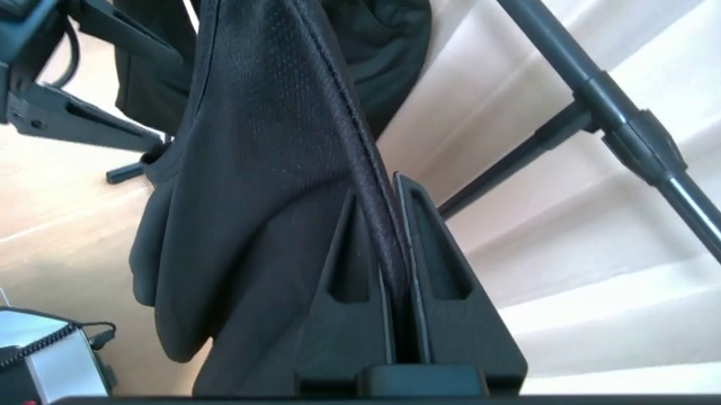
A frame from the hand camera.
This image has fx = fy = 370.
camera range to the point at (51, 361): 72.5cm
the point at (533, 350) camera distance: 74.6cm
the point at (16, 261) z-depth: 95.9cm
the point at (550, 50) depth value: 27.5cm
